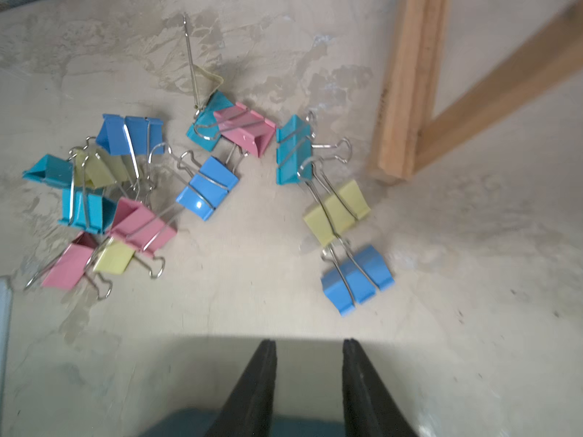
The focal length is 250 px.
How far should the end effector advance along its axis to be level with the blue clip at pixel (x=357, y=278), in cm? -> 9.2 centimetres
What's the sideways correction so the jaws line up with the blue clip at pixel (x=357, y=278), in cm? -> Right 3.7 centimetres
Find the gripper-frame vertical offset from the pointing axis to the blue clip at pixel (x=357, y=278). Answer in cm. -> Down 4.0 centimetres
